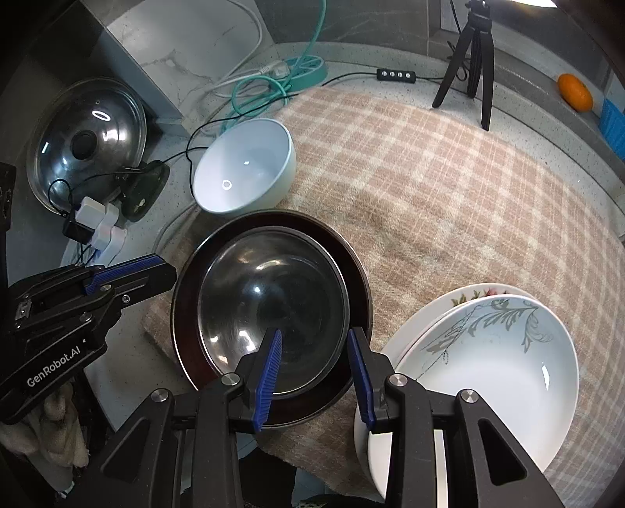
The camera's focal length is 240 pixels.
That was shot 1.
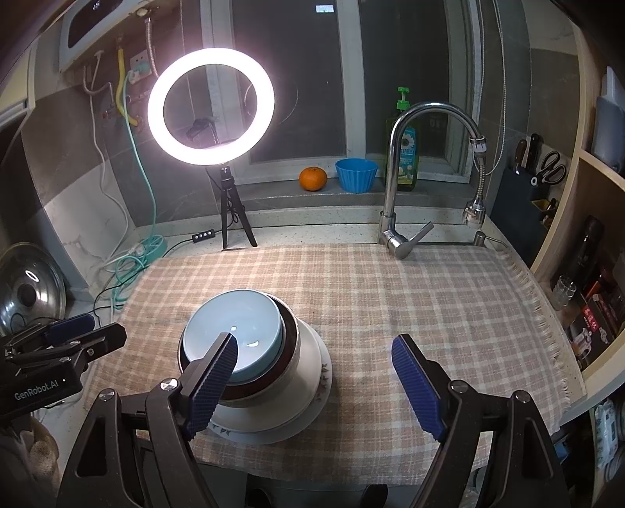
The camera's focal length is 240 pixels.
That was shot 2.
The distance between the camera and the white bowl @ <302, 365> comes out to 10.5 inches.
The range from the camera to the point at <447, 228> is 23.7 inches.
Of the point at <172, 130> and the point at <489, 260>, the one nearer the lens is the point at <172, 130>.
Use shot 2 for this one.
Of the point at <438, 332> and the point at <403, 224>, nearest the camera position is the point at <438, 332>.
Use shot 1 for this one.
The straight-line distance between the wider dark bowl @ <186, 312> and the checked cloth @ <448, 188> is 10.2 inches.
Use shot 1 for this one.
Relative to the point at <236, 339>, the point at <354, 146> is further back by 3.0 inches.
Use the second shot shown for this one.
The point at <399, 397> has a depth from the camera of 10.7 inches.
